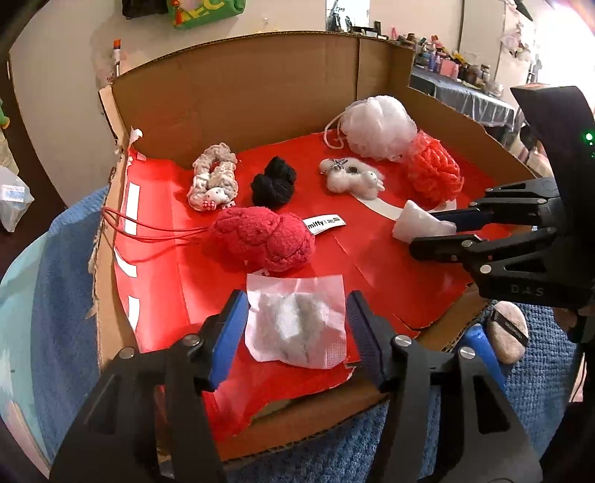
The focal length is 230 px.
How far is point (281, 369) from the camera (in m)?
0.109
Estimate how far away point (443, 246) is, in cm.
13.1
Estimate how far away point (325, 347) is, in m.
0.111
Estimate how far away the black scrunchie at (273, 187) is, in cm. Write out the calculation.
Actual span: about 3.1 cm
Edges: (260, 173), (288, 201)
Apparent span = sqrt((288 - 260)^2 + (201 - 173)^2) = 40 px
Depth = focal length * actual span / apparent span = 230 * 3.1 / 40 = 17.8 cm
